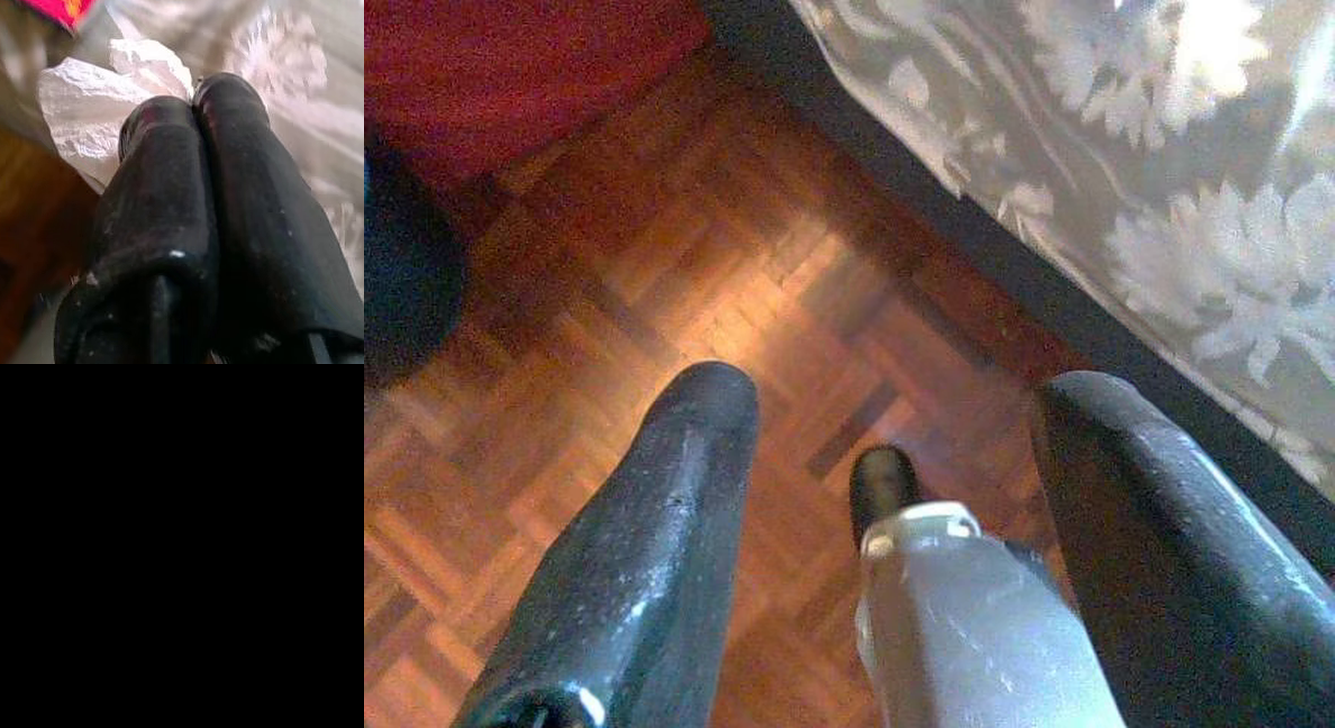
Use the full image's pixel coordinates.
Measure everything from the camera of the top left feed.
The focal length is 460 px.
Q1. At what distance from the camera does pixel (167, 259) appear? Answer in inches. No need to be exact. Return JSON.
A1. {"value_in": 3}

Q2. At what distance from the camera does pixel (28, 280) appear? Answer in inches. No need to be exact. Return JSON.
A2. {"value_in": 26}

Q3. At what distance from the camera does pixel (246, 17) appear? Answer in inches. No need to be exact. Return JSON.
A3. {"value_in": 9}

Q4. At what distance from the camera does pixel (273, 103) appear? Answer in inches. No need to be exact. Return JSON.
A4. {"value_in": 10}

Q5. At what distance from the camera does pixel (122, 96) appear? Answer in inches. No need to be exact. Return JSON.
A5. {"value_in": 6}

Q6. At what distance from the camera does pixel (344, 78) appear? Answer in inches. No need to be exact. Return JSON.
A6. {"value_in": 10}

